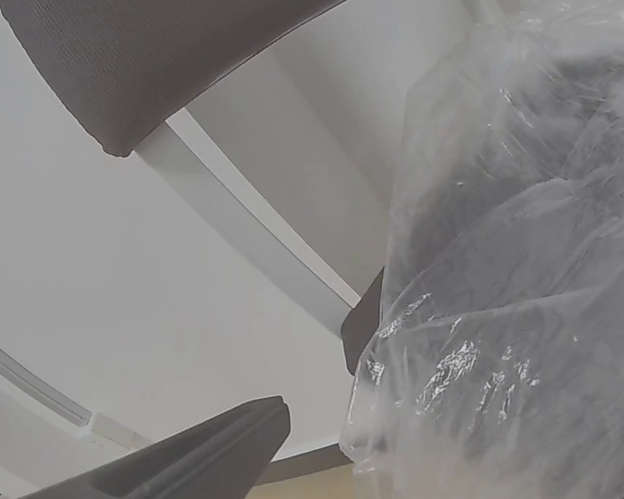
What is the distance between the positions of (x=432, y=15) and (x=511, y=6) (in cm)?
11.8

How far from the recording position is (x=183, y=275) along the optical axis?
45.0 centimetres

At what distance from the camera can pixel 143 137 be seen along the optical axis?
21.3 cm

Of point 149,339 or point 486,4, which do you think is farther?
point 149,339

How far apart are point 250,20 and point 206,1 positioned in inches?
1.10

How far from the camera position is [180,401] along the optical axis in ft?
2.038

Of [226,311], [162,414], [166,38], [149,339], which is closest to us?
[166,38]

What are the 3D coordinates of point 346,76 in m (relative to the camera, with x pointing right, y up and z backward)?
(0.039, 0.250, -0.530)

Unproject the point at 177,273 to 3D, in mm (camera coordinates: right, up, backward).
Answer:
(-154, -27, -449)

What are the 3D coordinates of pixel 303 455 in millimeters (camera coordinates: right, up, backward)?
(-37, -383, -693)

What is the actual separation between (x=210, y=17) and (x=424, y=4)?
0.381 meters

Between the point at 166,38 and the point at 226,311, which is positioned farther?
the point at 226,311

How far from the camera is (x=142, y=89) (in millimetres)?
194

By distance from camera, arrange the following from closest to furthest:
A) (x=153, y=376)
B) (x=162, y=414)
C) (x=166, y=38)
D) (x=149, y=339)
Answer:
(x=166, y=38) → (x=149, y=339) → (x=153, y=376) → (x=162, y=414)

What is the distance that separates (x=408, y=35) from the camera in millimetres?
476

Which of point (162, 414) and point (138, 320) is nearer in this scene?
point (138, 320)

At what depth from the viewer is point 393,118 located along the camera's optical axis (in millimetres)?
554

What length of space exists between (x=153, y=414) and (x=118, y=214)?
41.1 cm

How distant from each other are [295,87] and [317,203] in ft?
0.719

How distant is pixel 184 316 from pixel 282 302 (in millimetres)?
262

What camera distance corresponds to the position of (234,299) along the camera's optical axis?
1.503ft

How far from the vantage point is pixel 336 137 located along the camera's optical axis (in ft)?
1.931

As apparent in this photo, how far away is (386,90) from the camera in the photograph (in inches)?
20.94
